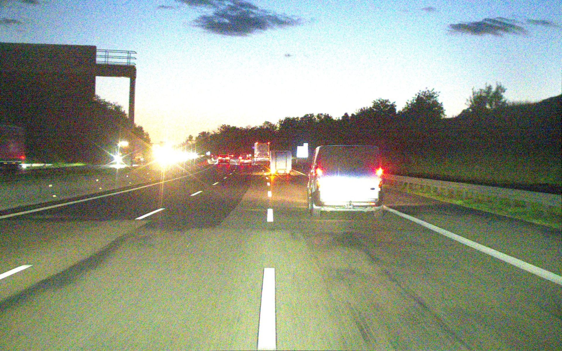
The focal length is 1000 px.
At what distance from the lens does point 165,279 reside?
13033mm

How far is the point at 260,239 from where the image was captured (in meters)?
19.7

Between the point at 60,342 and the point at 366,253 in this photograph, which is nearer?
the point at 60,342

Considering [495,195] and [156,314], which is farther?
[495,195]

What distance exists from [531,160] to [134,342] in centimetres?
4286

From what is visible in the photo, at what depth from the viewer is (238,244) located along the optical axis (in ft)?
60.7

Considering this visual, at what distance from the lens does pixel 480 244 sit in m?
19.1

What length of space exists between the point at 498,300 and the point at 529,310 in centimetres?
62

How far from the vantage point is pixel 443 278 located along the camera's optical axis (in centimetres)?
1344

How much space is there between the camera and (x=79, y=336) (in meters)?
8.76

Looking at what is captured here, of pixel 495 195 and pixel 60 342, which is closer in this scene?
pixel 60 342

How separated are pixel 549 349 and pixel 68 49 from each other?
2490 inches

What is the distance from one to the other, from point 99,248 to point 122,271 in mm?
3546

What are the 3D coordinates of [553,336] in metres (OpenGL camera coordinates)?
(2.48, -1.48, -9.06)

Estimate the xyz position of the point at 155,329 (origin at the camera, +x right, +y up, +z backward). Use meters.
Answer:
(-1.13, -1.43, -9.18)

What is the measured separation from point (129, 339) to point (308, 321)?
1920mm

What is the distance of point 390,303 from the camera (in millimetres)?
11071

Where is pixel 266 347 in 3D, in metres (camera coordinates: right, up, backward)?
(-0.11, -1.46, -8.36)

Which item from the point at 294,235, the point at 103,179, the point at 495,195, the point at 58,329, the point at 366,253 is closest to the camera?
the point at 58,329

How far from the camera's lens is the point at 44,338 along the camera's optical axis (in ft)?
28.5

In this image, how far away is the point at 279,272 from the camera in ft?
46.2

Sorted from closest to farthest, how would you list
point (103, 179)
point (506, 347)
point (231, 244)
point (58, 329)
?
1. point (506, 347)
2. point (58, 329)
3. point (231, 244)
4. point (103, 179)

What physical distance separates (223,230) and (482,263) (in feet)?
26.1
